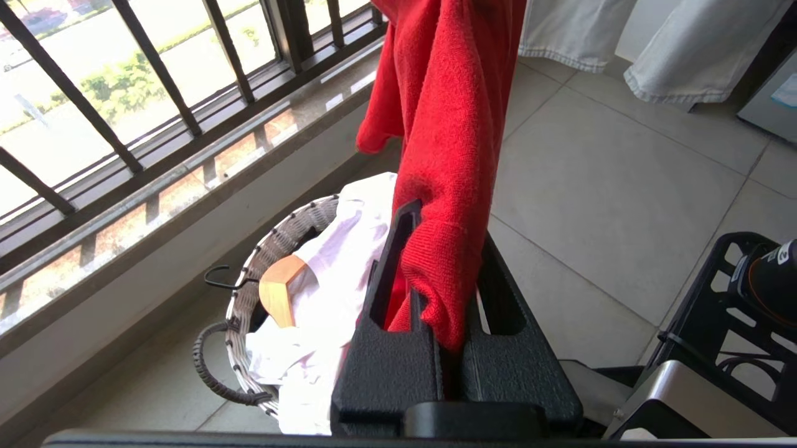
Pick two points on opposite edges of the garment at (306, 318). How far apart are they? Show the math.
Real size ~ 36.8 cm
Opposite edges: (278, 417), (345, 187)
Apparent size = sqrt((345 - 278)**2 + (417 - 187)**2) = 240 px
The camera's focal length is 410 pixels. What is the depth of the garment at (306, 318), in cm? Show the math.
Distance = focal length * real size / apparent size = 410 * 36.8 / 240 = 62.9 cm
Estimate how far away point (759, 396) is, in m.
0.412
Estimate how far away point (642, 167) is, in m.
1.173
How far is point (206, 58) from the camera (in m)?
0.794
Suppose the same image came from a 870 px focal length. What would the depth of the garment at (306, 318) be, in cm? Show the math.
Distance = focal length * real size / apparent size = 870 * 36.8 / 240 = 133.4 cm
